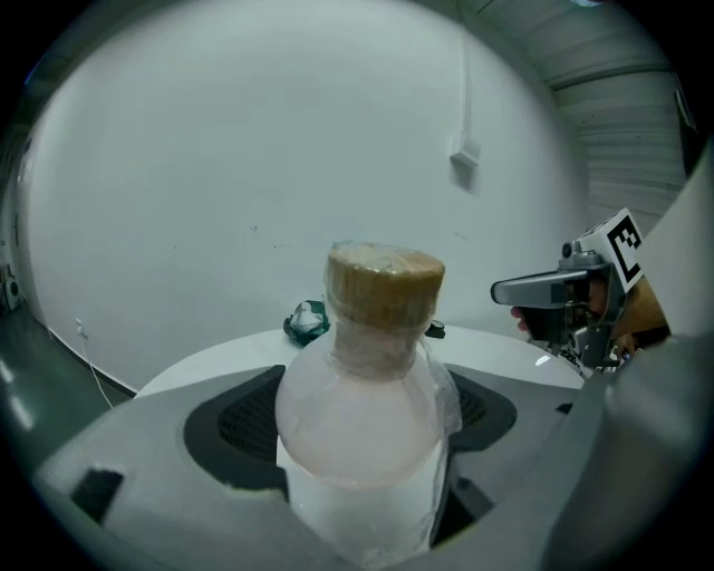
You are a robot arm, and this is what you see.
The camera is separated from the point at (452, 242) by 19.0 in.
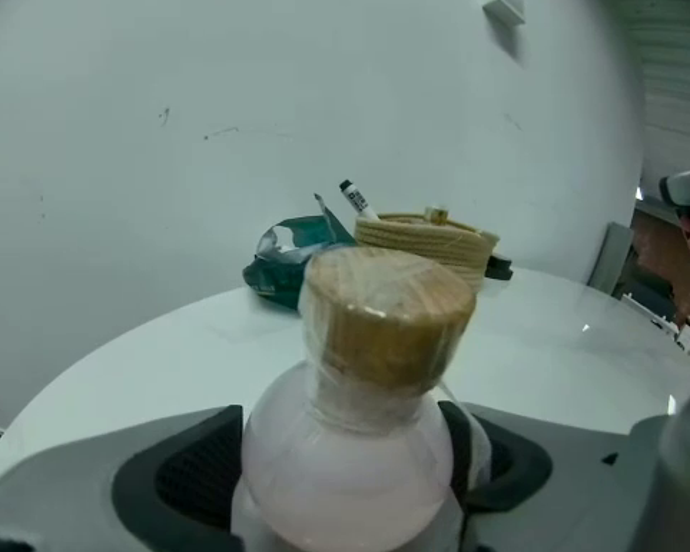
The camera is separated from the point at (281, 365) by 5.4 in.
